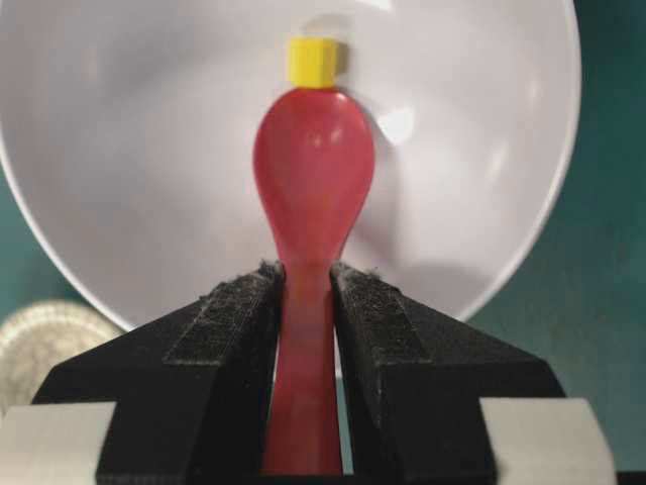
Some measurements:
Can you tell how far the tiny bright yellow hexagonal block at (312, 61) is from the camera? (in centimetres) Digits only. 21.1
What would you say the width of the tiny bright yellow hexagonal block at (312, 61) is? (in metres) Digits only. 0.015
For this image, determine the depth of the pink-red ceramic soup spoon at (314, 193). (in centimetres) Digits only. 18.5
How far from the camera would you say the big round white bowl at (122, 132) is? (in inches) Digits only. 8.2
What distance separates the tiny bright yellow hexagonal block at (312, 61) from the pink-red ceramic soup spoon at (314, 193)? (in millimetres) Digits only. 52
